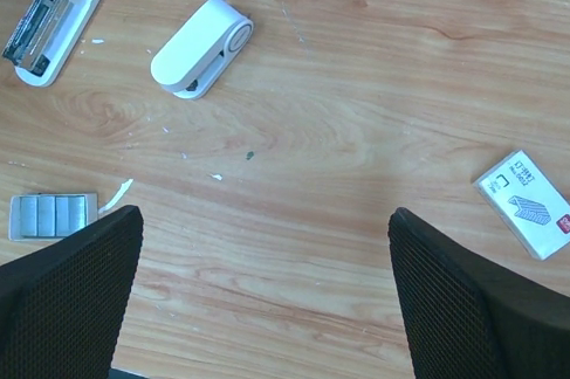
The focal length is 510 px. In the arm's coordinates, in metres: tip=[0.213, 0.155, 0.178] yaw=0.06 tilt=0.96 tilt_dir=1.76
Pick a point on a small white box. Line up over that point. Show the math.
Small white box: at (530, 202)
Spot straight below the gripper: (323, 205)
Offset right in the image: about 0.116 m
Offset up in the image: about 0.002 m
Image right, in the arm's axes = (cos(yaw), sin(yaw)) = (cos(0.06), sin(0.06)) = (0.998, 0.060)
Image up, in the arm's axes = (-sin(yaw), cos(yaw)) = (-0.060, 0.998)
Move = offset right * image right + offset up * image up = 0.116 * (0.998, 0.060) + 0.002 * (-0.060, 0.998) = (0.116, 0.009) m
Goal = tip + move = (0.213, 0.155) + (0.116, 0.009) = (0.329, 0.164) m
Distance to move = sqrt(0.116^2 + 0.009^2) = 0.116 m
Lined up to begin with (within 0.02 m)? 0.116 >= 0.02, so no
